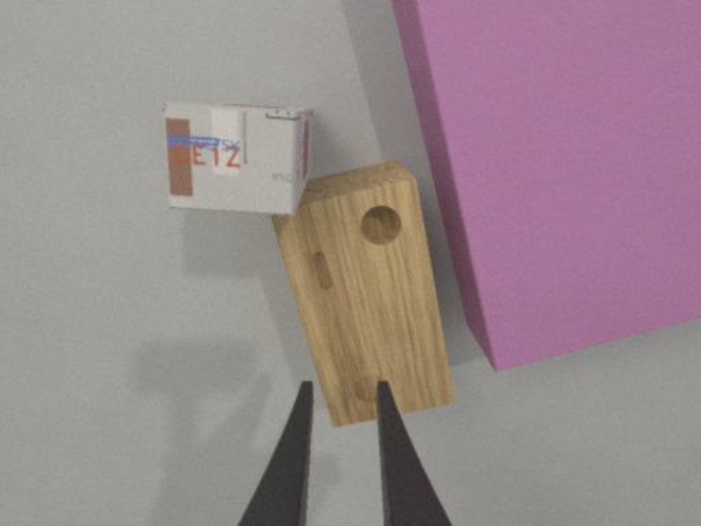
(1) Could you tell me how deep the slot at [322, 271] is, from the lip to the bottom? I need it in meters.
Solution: 0.003
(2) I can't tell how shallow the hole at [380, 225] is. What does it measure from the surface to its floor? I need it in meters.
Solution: 0.013
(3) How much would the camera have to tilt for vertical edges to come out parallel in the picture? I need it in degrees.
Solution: 70
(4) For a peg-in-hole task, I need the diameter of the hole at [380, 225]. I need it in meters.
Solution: 0.015
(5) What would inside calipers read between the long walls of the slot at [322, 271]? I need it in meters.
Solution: 0.005
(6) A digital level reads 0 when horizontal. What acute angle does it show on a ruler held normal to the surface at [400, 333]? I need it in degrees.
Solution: 90
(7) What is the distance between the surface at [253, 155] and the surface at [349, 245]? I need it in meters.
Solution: 0.060
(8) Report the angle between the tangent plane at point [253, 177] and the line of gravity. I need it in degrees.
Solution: 90
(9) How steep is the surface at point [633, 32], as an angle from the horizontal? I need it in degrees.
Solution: 0
